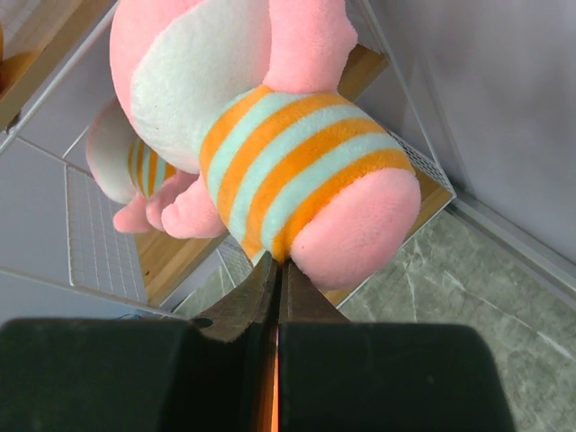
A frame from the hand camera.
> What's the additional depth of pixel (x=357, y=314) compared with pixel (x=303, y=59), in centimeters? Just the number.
33.6
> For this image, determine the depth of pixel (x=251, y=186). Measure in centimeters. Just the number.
13.0
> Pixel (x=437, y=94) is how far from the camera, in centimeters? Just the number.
31.0
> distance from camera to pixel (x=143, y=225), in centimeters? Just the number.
30.9
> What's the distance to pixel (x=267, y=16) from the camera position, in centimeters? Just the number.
12.9
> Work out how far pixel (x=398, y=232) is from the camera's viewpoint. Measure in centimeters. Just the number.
12.5
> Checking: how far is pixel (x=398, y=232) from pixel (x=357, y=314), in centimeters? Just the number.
36.6
